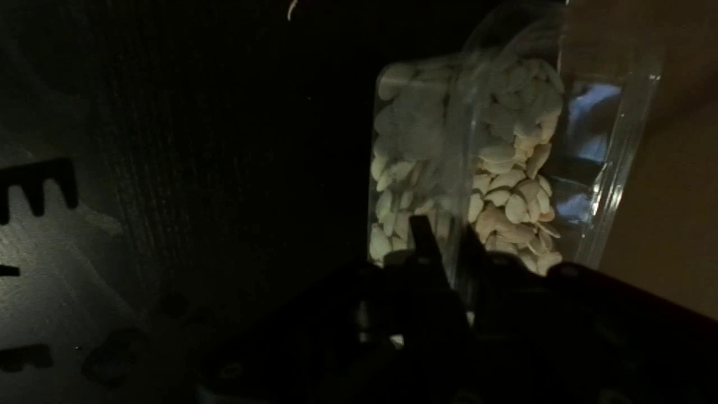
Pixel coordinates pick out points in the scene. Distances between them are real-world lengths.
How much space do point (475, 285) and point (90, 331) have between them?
0.238 meters

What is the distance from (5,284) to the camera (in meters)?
0.222

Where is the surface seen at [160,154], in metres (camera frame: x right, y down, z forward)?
(-0.112, -0.028, 0.229)

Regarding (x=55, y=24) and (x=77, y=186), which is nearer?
(x=55, y=24)

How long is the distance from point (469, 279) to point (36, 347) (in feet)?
0.834

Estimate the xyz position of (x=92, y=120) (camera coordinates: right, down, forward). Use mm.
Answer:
(-137, -42, 210)

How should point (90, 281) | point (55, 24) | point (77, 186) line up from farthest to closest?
point (90, 281), point (77, 186), point (55, 24)

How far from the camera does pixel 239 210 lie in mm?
260

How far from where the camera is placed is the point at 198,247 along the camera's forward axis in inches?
10.18

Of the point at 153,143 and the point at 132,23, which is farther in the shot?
the point at 153,143

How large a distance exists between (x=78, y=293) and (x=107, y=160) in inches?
3.25

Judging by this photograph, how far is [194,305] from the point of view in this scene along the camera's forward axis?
0.272 metres

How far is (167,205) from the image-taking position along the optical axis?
241 mm

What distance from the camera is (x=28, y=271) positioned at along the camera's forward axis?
0.224m

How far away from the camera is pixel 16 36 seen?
0.186 metres

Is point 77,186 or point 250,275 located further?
point 250,275

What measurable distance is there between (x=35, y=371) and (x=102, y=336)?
40 mm

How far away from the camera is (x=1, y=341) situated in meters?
0.232

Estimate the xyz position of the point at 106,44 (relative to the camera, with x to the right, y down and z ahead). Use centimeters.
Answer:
(-12.4, -7.8, 20.1)

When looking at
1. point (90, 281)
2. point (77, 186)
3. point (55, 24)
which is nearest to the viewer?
point (55, 24)

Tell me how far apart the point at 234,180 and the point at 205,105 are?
0.047m

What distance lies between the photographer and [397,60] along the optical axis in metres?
0.265

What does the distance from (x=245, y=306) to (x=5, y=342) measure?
0.132 meters
